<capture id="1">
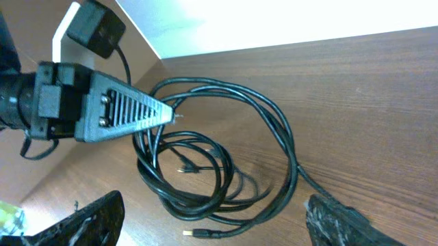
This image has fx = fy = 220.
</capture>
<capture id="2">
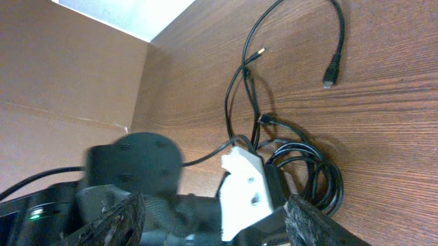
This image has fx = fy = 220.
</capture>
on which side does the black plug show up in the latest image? right
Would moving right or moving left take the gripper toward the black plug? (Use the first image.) left
